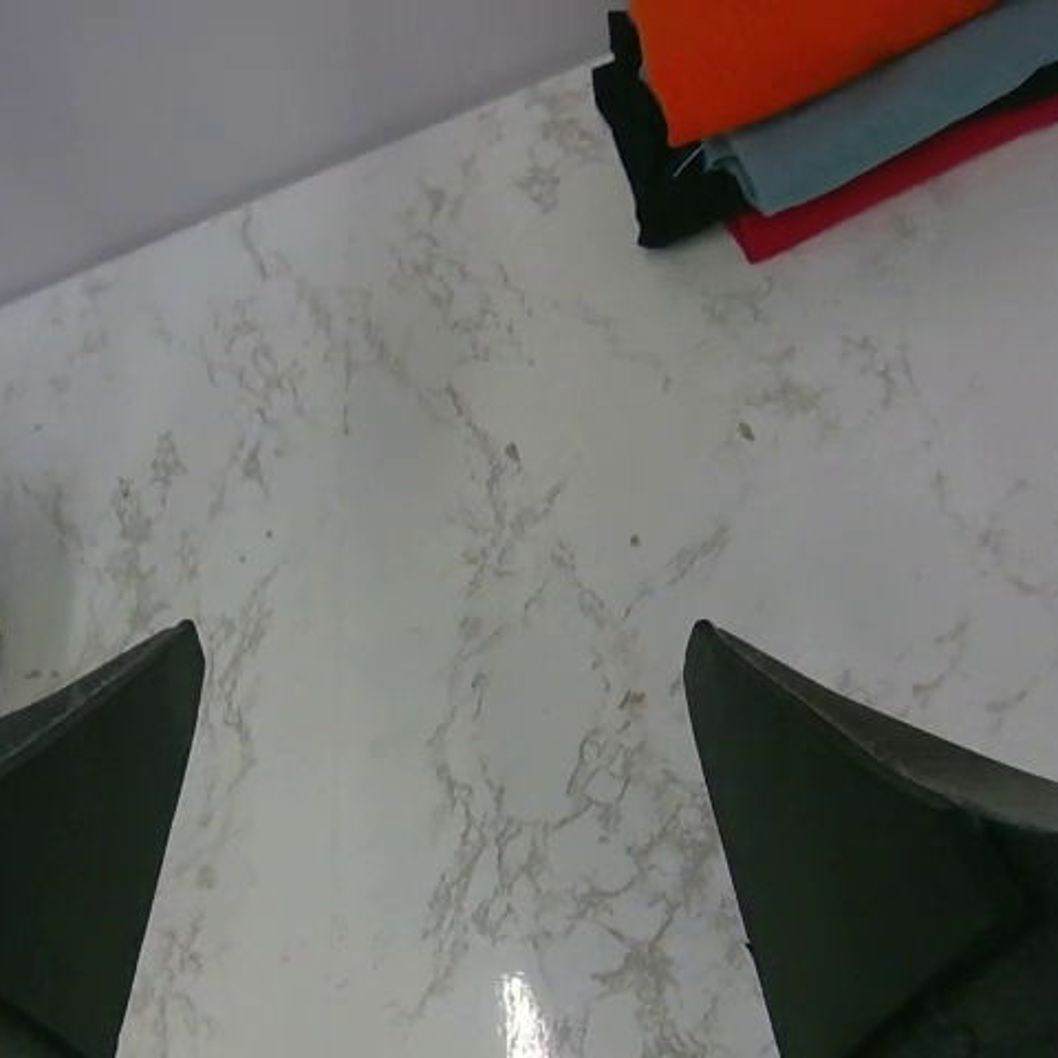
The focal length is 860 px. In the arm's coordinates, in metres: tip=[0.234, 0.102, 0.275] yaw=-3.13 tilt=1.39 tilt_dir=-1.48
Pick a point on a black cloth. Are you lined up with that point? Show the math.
Black cloth: pixel (682, 199)
Going straight down, the gripper lands at: (708, 858)
Gap right in the picture ~ 0.043 m (measured parallel to the ground, though from here the point appears left of the landing spot)
Gap up in the picture ~ 0.347 m
Picture right, in the arm's axes = (cos(yaw), sin(yaw)) = (cos(-3.13), sin(-3.13)) = (-1.000, -0.012)
Picture up, in the arm's axes = (-sin(yaw), cos(yaw)) = (0.012, -1.000)
Move = gap right * picture right + gap up * picture up = 0.043 * (-1.000, -0.012) + 0.347 * (0.012, -1.000) = (-0.039, -0.348) m
Goal = tip + move = (0.234, 0.102) + (-0.039, -0.348) = (0.195, -0.246) m
Length of the move = sqrt((-0.039)**2 + (-0.348)**2) = 0.350 m
Lined up (within 0.02 m)? 0.350 >= 0.02, so no
